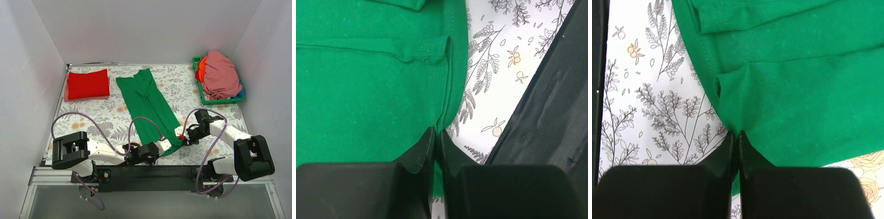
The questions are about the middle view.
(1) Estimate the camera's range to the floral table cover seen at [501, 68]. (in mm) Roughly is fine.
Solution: 151
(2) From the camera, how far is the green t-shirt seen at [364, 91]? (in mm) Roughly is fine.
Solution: 151
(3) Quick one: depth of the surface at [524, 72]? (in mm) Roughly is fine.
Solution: 151
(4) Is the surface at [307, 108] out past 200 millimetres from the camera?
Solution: No
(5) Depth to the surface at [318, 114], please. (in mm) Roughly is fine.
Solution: 154
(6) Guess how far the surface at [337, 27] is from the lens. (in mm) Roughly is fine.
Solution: 150
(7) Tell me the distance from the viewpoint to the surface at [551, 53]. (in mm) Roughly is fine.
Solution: 151
